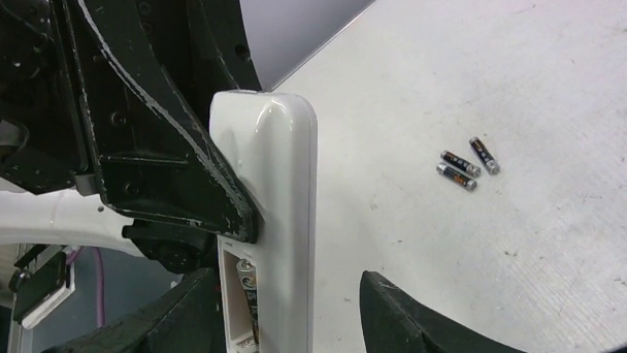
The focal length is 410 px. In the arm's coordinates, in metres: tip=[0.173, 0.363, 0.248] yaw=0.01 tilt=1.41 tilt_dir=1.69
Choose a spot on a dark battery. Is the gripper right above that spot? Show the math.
Dark battery: at (479, 148)
Going straight down, the gripper lands at: (286, 279)
Error right in the picture ≈ 0.061 m
Error up in the picture ≈ 0.202 m
Picture right, in the arm's axes = (cos(yaw), sin(yaw)) = (cos(0.01), sin(0.01)) = (1.000, 0.010)
Picture up, in the arm's axes = (-sin(yaw), cos(yaw)) = (-0.010, 1.000)
Move = error right × picture right + error up × picture up = 0.061 × (1.000, 0.010) + 0.202 × (-0.010, 1.000) = (0.059, 0.203) m
Goal = tip + move = (0.173, 0.363) + (0.059, 0.203) = (0.232, 0.566) m
Distance to move = √(0.059² + 0.203²) = 0.211 m
Lined up (within 0.02 m)? 0.211 ≥ 0.02, so no
